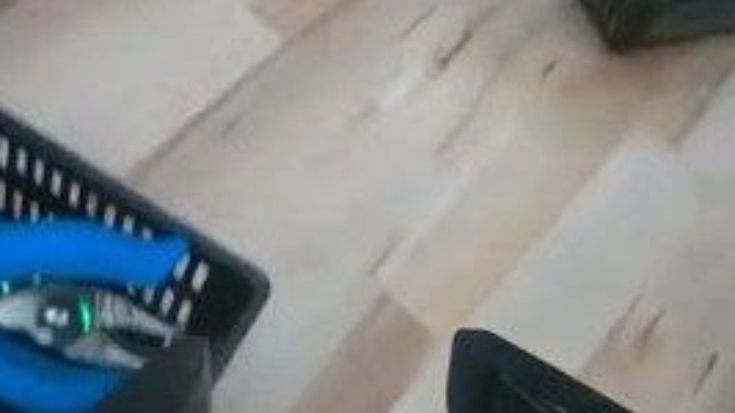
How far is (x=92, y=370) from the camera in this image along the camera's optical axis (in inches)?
10.91

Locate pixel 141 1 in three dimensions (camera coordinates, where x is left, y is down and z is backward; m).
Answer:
(0.096, -0.087, -0.370)

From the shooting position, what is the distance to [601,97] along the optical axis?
41.4 cm

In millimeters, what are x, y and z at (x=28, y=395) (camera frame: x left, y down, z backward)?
(103, 57, -260)

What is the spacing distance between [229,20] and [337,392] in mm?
165

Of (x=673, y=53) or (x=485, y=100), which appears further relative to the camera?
(x=673, y=53)

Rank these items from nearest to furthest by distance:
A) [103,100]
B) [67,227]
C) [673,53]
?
[67,227] < [103,100] < [673,53]

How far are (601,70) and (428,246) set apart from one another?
0.131m

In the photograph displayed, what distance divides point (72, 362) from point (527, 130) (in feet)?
0.708

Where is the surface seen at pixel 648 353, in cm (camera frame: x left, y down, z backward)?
(-10.7, 5.7, -36.1)

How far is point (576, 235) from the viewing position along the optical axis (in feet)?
1.236

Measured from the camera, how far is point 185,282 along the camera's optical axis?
0.283m

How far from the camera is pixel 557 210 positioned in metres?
0.380

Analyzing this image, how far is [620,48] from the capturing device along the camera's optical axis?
42.0 cm

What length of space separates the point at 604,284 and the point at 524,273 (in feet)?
0.111

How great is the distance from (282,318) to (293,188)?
0.054m

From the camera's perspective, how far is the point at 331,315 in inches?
13.02

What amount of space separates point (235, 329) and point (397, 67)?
170 millimetres

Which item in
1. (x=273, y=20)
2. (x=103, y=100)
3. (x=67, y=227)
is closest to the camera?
(x=67, y=227)

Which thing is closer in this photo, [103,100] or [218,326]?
[218,326]

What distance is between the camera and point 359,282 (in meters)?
0.340

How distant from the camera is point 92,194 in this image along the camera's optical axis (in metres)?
0.273

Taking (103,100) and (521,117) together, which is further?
(521,117)
